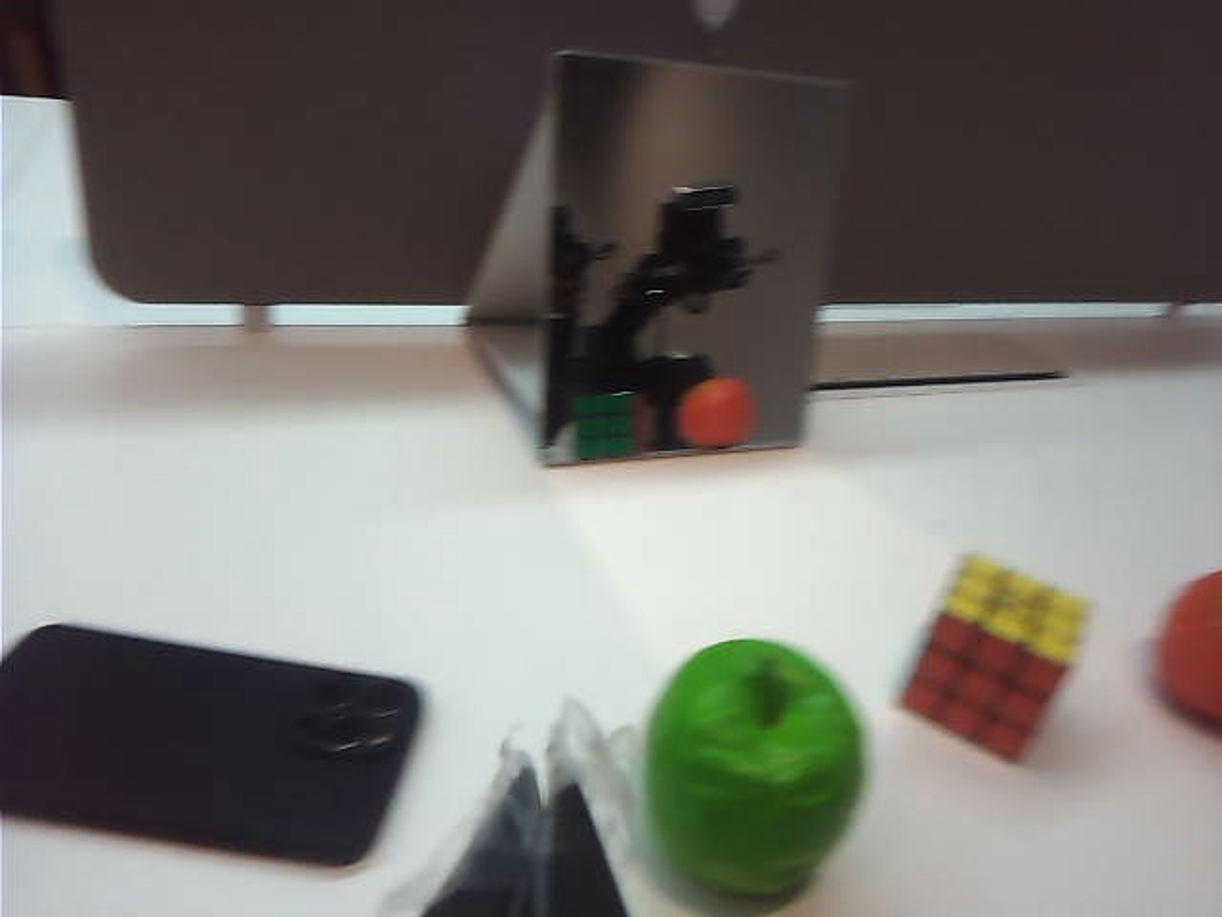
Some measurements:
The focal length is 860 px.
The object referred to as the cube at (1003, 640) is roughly 7.8 centimetres long.
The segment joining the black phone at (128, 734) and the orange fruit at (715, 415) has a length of 37.5 centimetres.
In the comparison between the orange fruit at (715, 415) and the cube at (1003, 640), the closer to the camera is the cube.
